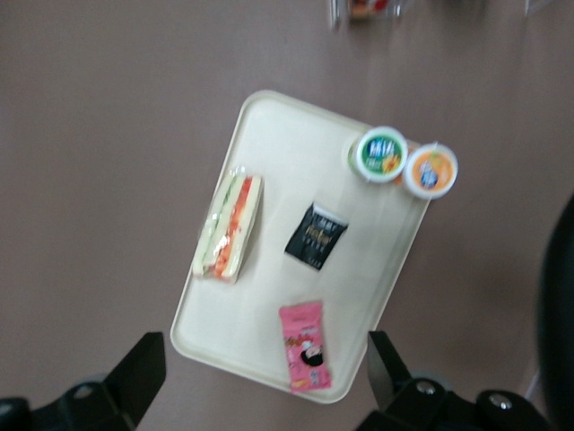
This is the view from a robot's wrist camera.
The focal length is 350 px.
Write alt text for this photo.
A pale tray on a brownish surface holds a wrapped sandwich, two small packets and two round lidded cups, seen from above.
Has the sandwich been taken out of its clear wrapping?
No, it's still wrapped.
How far into the scene is pixel (195, 209), counting from the camera?
46.7 cm
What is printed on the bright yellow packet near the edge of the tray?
The packet there is pink, not yellow.
What's the camera-distance offset of the tray at (269, 135) beyond pixel (152, 365)?
32.0 cm
